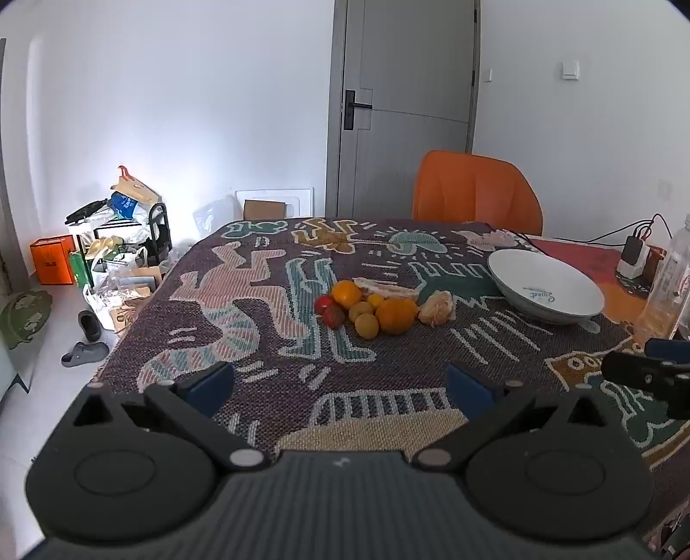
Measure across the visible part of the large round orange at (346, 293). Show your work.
Actual size ≈ 3.4 cm
Edges: (336, 282), (355, 303)
Apparent size = √((355 - 336)² + (303 - 282)²) = 28 px
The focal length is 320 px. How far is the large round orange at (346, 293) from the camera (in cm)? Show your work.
Depth = focal length × actual size / apparent size = 320 × 3.4 / 28 = 38.9 cm
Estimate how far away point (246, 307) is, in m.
0.372
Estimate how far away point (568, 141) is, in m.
0.933
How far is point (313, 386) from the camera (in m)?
0.275
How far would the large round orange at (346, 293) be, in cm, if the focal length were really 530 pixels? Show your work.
Depth = focal length × actual size / apparent size = 530 × 3.4 / 28 = 64.4 cm
